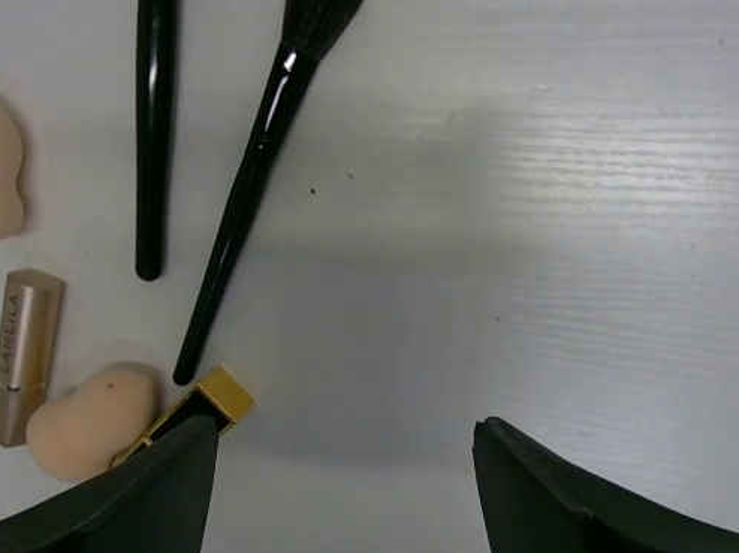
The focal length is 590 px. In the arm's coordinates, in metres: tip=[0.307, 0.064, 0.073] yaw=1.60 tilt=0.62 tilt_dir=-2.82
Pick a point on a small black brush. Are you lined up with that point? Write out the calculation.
Small black brush: pixel (322, 5)
Where the gripper would land if it went straight down: (391, 338)
Offset right in the image ≈ -0.024 m
Offset up in the image ≈ 0.119 m
Image right, in the arm's axes = (cos(yaw), sin(yaw)) = (cos(1.60), sin(1.60)) = (-0.029, 1.000)
Image up, in the arm's axes = (-sin(yaw), cos(yaw)) = (-1.000, -0.029)
Move = offset right × image right + offset up × image up = -0.024 × (-0.029, 1.000) + 0.119 × (-1.000, -0.029) = (-0.118, -0.027) m
New position = tip + move = (0.307, 0.064) + (-0.118, -0.027) = (0.189, 0.037) m
Distance to move = √((-0.118)² + (-0.027)²) = 0.121 m
Lined up (within 0.02 m)? 0.121 ≥ 0.02, so no
